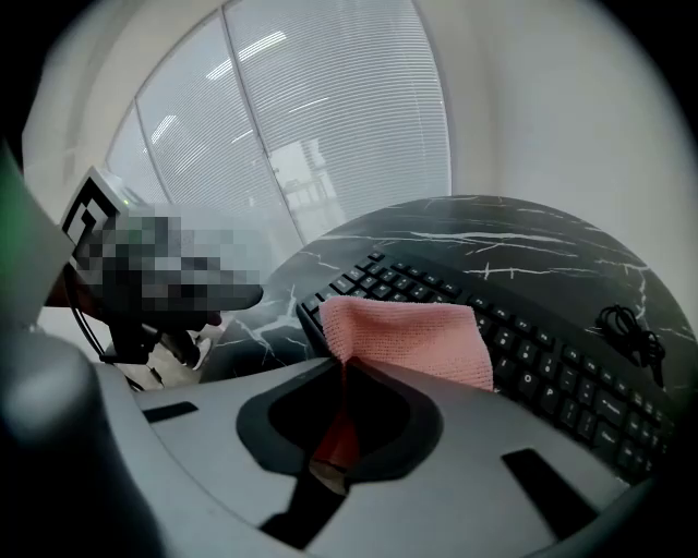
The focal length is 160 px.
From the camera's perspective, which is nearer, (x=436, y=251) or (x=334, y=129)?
(x=436, y=251)

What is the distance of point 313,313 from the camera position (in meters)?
0.17

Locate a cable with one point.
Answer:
[629,328]

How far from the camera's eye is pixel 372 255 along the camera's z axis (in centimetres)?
20.5

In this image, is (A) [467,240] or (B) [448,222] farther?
(B) [448,222]

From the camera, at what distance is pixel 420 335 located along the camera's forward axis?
0.12 metres

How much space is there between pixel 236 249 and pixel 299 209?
715mm

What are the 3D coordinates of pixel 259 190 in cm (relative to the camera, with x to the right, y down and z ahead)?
(-62.1, -60.1, 97.0)

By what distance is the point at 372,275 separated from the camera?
180 millimetres

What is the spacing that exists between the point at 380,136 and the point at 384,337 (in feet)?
3.47

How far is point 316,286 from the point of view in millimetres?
227

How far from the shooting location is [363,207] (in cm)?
102.7

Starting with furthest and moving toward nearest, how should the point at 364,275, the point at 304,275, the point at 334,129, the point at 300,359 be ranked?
the point at 334,129, the point at 304,275, the point at 364,275, the point at 300,359

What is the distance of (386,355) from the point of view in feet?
0.37

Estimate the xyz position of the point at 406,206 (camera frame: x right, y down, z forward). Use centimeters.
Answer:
(14.5, -18.3, 39.1)

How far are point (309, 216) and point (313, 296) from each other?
1.05m

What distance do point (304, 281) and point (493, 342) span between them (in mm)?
231

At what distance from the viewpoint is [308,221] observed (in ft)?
3.68
